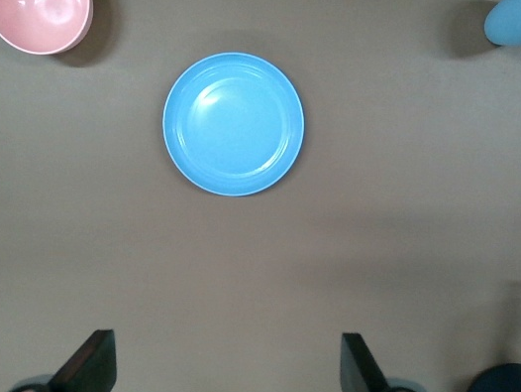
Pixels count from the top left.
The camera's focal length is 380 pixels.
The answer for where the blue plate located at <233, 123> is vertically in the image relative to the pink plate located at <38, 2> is down.
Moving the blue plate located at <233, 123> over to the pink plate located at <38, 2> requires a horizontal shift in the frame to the left.
